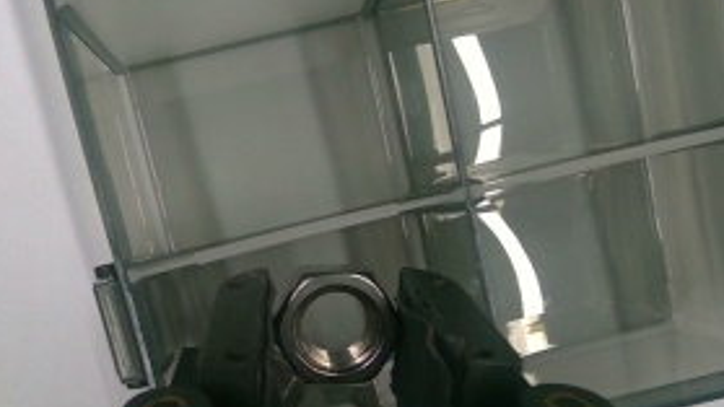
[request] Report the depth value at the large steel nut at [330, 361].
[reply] 8.6 centimetres
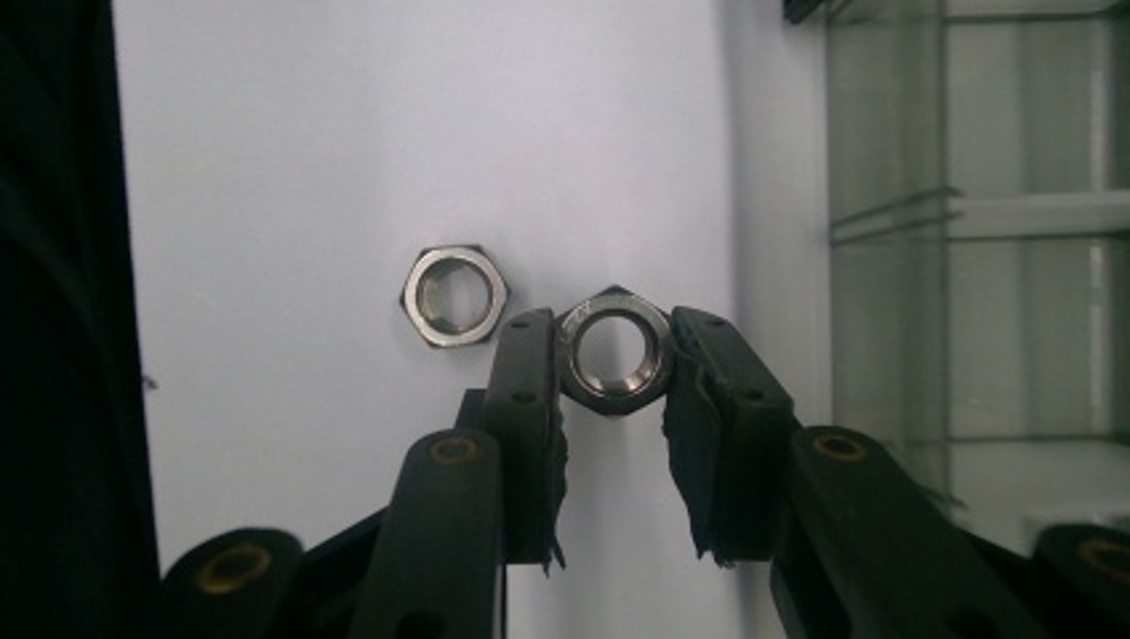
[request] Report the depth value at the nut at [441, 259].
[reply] 11.8 centimetres
